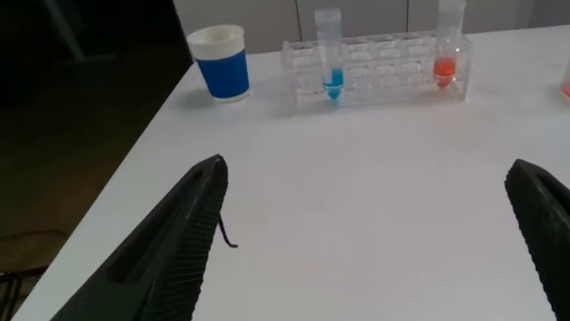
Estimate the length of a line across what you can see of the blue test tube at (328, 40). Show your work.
True span ≈ 10.8 cm
Edges: (327, 8), (331, 97)
Span in pixels = √((331 - 327)² + (97 - 8)²) = 89 px
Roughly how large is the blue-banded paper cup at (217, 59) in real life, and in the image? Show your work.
True span ≈ 10.7 cm
Edges: (214, 27), (222, 101)
Span in pixels = √((222 - 214)² + (101 - 27)²) = 74 px
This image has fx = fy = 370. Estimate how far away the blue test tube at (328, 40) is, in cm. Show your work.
Distance = focal length · true span / span in pixels = 370 · 10.8 / 89 = 44.9 cm
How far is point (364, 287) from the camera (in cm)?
28.6
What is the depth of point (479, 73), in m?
0.546
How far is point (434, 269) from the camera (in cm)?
29.2
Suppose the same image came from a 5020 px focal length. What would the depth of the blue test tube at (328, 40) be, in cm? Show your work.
Distance = focal length · true span / span in pixels = 5020 · 10.8 / 89 = 609.2 cm
